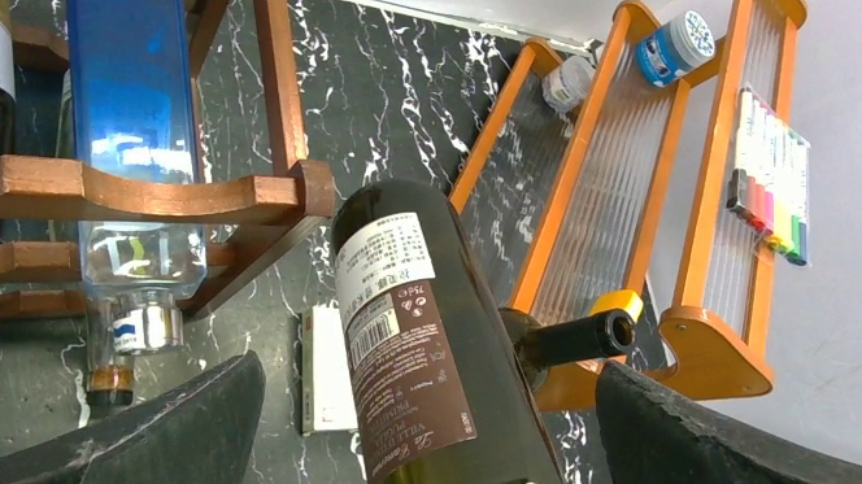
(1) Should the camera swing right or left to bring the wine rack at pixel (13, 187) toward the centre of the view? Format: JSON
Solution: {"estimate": "left"}
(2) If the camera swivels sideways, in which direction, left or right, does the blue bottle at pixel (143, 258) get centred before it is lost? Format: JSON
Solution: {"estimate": "left"}
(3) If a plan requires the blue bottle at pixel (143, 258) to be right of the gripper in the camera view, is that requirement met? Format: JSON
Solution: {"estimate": "no"}
